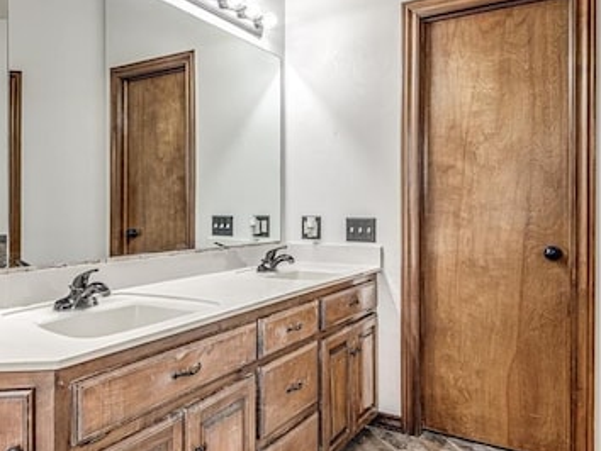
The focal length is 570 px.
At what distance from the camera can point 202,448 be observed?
1559mm

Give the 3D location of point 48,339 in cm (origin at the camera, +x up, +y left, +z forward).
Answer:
(-27, 59, 129)

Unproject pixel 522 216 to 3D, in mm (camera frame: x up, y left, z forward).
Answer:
(43, -941, 2617)

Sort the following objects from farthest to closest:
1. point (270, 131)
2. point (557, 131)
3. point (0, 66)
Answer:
point (270, 131), point (557, 131), point (0, 66)

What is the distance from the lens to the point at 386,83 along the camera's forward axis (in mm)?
2825

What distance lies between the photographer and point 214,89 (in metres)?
2.61

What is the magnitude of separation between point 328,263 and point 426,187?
0.61 meters

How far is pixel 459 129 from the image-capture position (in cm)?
273

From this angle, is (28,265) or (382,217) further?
(382,217)

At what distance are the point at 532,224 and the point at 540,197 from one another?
0.40 ft

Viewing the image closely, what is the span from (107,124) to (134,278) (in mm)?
586

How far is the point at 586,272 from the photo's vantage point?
2.43 meters

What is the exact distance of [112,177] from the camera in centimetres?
205

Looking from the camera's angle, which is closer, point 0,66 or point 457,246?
point 0,66

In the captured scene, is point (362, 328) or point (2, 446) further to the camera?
point (362, 328)

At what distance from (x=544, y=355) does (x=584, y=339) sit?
199 mm

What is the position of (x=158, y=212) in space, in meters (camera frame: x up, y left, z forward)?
(0.05, 0.58, 2.27)

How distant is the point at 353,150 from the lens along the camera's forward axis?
2908 mm

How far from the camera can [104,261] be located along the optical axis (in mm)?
1984

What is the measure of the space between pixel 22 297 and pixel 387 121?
1848 millimetres

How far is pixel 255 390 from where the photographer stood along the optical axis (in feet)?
6.01

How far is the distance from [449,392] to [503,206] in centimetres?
90

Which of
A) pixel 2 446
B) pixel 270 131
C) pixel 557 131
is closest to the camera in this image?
pixel 2 446
